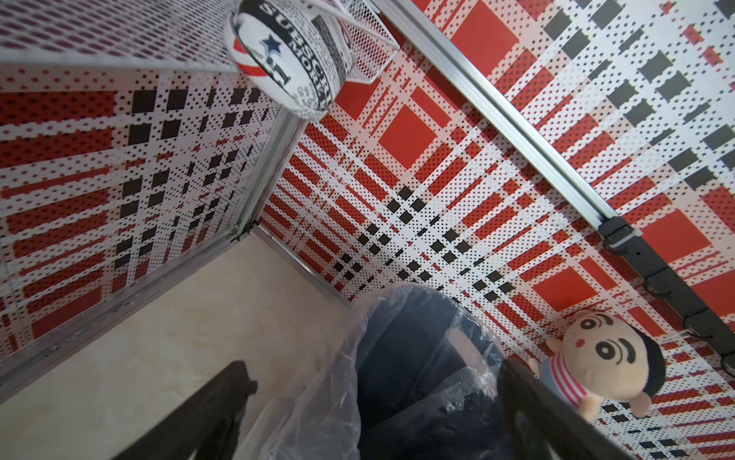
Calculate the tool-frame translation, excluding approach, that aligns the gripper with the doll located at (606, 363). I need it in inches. right: 13.1 inches; down: 9.4 inches
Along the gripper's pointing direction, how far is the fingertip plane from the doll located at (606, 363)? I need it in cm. 18.2 centimetres
